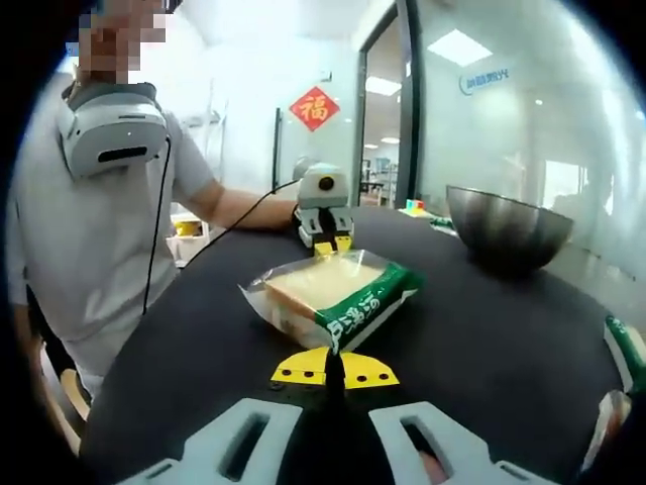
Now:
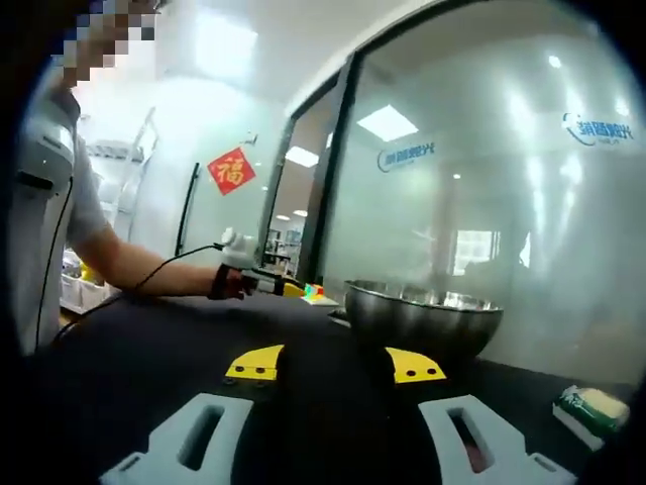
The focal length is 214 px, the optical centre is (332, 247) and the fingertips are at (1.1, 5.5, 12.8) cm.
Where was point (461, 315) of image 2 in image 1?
[539, 214]
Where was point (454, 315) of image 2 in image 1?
[534, 213]
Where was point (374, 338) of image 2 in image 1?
[469, 236]
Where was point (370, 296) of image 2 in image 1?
[468, 194]
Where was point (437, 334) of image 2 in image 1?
[520, 229]
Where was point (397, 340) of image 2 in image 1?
[486, 235]
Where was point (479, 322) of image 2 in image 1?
[553, 226]
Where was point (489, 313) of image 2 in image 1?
[561, 218]
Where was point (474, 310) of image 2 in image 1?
[550, 212]
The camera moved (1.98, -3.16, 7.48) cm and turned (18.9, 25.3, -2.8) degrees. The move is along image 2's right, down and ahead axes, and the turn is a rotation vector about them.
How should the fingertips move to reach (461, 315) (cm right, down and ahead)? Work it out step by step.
Match in image 1: (539, 214)
Lens distortion: too large to triangulate
Depth ≈ 19.7 cm
Right of the camera ≈ 14.3 cm
Down from the camera ≈ 7.5 cm
From the fingertips = (right, down, depth) − fingertips = (14.3, 7.5, 19.7) − (1.1, 5.5, 12.8) = (13.2, 2.0, 6.9) cm
If I closed now, would that point be between the fingertips? no
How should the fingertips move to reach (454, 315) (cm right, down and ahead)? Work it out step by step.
Match in image 1: (534, 213)
Lens distortion: too large to triangulate
Depth ≈ 19.9 cm
Right of the camera ≈ 13.4 cm
Down from the camera ≈ 7.4 cm
From the fingertips = (right, down, depth) − fingertips = (13.4, 7.4, 19.9) − (1.1, 5.5, 12.8) = (12.3, 1.9, 7.1) cm
If I closed now, would that point be between the fingertips? no
